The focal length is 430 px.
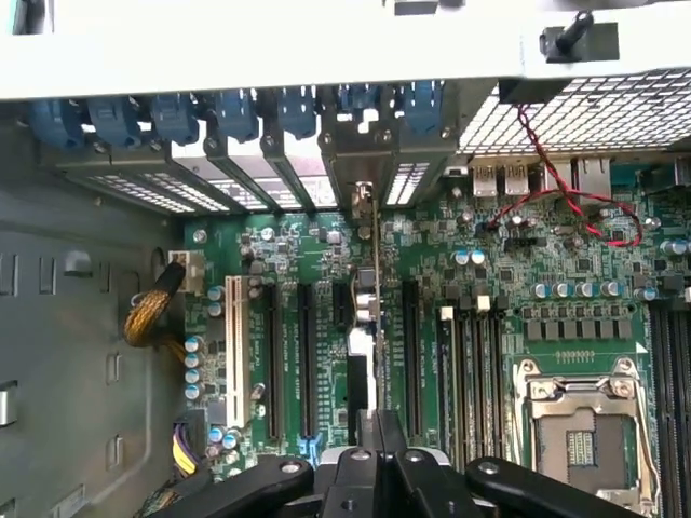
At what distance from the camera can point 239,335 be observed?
9.60 inches

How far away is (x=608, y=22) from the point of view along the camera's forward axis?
105mm

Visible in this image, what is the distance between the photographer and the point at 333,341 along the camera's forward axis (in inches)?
9.97

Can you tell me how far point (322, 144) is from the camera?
148 mm

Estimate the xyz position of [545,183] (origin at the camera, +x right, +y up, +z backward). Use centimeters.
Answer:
(10.8, 4.3, -22.8)

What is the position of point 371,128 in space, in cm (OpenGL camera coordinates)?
(0.9, 4.7, -14.7)

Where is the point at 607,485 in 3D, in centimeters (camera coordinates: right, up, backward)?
(15.0, -12.6, -24.0)

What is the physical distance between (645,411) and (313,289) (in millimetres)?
204

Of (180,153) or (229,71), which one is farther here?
(180,153)

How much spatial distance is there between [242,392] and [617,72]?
0.729 ft

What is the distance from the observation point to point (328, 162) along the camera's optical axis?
6.20 inches

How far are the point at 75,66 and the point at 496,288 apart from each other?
0.733 feet

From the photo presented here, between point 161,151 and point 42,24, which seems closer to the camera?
point 161,151

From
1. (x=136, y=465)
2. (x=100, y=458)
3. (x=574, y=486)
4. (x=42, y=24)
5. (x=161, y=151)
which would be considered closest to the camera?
(x=161, y=151)

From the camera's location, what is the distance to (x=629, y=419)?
0.241 m

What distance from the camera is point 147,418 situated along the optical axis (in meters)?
0.224

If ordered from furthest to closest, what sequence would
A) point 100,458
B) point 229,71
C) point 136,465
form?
point 136,465 → point 100,458 → point 229,71

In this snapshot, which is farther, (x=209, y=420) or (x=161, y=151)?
(x=209, y=420)

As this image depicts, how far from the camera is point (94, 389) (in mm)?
182

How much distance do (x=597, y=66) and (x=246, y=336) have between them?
0.210m

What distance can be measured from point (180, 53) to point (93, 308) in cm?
12.5

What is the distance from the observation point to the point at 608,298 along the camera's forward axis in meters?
0.248
